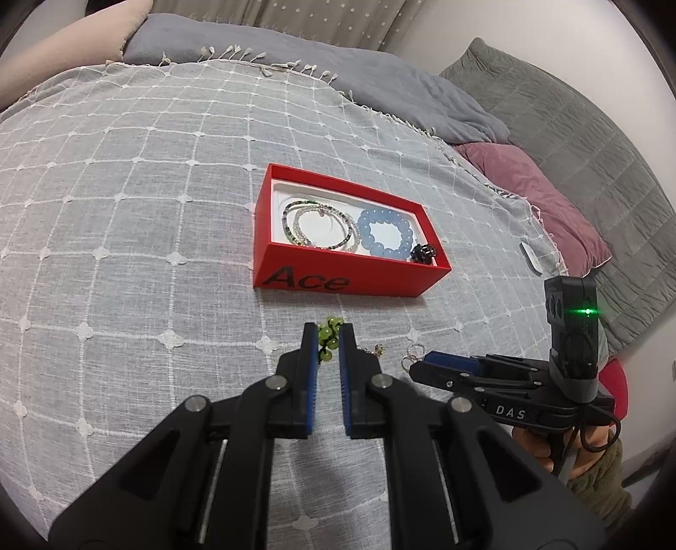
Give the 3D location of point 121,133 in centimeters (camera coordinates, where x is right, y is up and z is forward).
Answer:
(-28.2, 18.3, 23.7)

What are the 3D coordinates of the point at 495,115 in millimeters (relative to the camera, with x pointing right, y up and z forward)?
(849, 762, 942)

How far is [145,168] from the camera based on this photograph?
0.740 feet

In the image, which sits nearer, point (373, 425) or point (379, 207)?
point (373, 425)

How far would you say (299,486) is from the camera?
0.419 feet

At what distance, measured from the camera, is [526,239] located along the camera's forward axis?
1.890ft

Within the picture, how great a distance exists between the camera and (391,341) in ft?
0.753

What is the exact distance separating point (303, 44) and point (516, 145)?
102.1 centimetres

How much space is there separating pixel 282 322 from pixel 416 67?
4.824ft

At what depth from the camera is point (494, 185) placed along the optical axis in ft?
2.314

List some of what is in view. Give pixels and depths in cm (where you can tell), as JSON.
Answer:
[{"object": "blue bead bracelet", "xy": [385, 233]}, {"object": "green bead bracelet", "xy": [328, 339]}, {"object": "red box", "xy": [338, 277], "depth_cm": 21.2}, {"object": "grey checked blanket", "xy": [127, 254], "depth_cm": 17.0}]

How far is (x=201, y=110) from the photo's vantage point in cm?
32.9

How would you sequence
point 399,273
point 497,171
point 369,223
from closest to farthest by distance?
point 399,273
point 369,223
point 497,171

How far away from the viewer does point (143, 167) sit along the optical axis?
225 mm

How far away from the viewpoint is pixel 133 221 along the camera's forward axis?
0.188m

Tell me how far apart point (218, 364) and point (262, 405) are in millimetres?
113

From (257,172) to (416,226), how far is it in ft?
0.640

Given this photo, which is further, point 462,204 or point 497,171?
point 497,171
